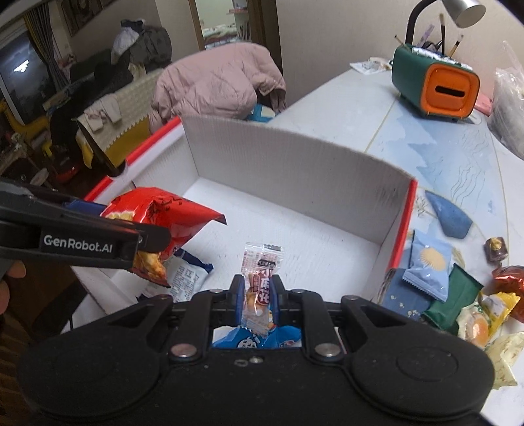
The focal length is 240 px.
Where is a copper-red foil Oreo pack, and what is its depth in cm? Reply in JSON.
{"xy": [155, 206], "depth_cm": 17.5}
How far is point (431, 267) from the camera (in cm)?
21.3
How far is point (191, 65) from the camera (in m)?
0.80
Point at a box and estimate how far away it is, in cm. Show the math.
Location: (337, 207)
Edge pixels: (232, 276), (266, 126)
Apparent size = sqrt((266 - 232)**2 + (276 - 126)**2) = 154 px
Physical size ~ 16.4 cm
Distance = focal length * physical size / apparent size = 240 * 16.4 / 154 = 25.6 cm
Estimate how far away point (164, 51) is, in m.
1.38
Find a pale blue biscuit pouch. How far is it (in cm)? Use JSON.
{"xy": [430, 259], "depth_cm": 22.0}
